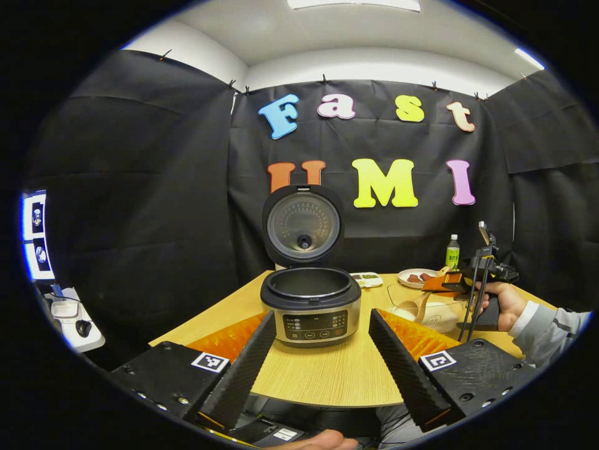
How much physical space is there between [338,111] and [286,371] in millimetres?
1287

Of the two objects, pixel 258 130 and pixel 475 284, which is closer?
pixel 475 284

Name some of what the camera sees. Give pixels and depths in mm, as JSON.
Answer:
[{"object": "green bottle", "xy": [452, 252], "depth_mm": 658}, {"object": "meat plate", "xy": [416, 277], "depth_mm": 709}, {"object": "open rice cooker", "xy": [311, 305], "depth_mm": 334}]

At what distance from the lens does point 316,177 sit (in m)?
1.009

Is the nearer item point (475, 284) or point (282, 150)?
point (475, 284)

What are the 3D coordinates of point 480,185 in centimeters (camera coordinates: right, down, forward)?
(102.3, -27.3, 76.1)

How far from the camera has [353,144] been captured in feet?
3.171

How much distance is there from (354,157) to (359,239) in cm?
49.3

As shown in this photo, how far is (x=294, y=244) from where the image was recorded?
53.7 centimetres

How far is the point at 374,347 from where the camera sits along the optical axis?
0.331 metres

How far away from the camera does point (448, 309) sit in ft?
1.094

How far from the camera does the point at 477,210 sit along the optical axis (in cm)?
78.2

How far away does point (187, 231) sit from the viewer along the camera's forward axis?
0.874 metres

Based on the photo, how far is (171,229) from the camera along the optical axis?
0.806 metres

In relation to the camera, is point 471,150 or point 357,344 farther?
point 471,150

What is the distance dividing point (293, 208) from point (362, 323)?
389 millimetres

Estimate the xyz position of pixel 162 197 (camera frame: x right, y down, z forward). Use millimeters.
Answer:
(-651, -147, 762)

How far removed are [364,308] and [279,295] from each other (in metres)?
0.315
